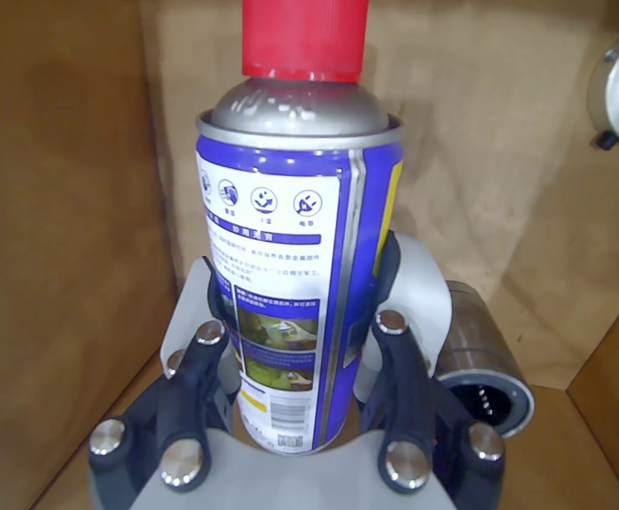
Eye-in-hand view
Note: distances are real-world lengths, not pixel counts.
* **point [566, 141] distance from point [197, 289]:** 17 cm
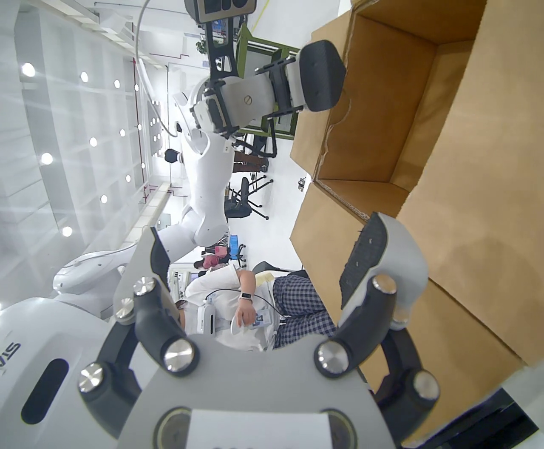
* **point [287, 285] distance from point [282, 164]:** 193 cm
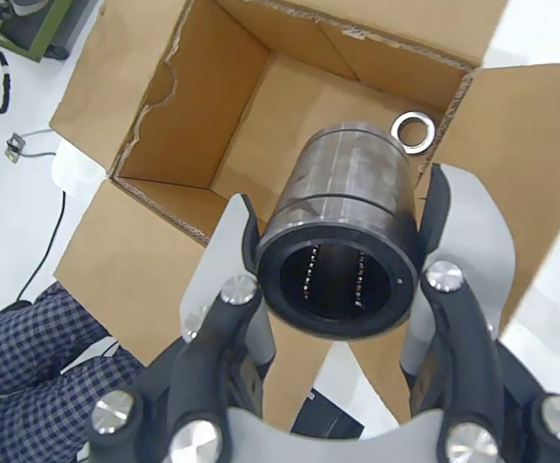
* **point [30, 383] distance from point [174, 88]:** 80 cm
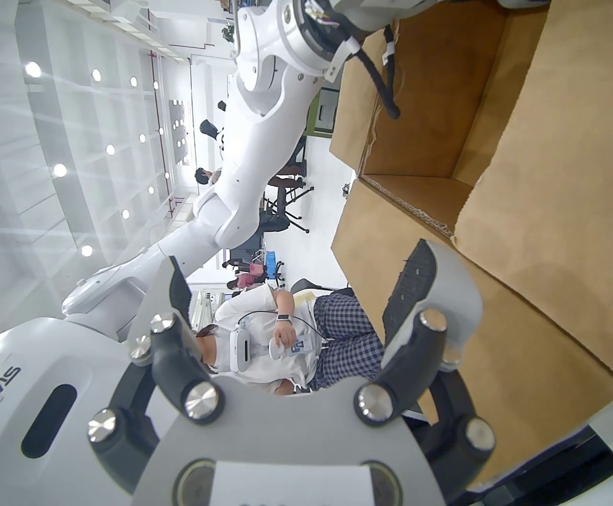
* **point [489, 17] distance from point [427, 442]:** 43 cm
